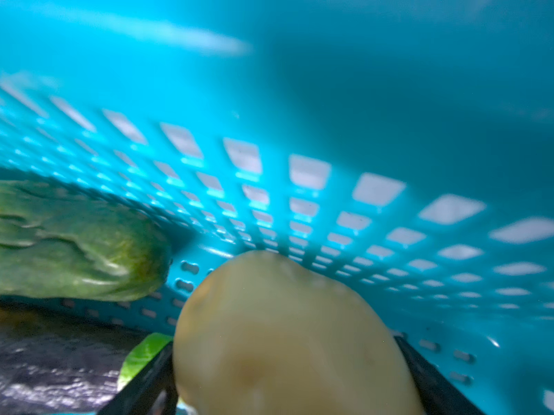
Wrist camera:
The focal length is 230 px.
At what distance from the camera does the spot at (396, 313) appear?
approximately 107 mm
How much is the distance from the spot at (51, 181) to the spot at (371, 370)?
approximately 132 mm
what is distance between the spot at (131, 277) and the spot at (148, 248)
approximately 11 mm
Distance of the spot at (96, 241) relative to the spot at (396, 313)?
approximately 127 mm
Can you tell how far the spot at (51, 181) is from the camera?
approximately 96 mm
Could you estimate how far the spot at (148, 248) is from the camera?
approximately 87 mm
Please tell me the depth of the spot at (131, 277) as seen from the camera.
approximately 83 mm
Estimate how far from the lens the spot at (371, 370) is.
approximately 65 mm
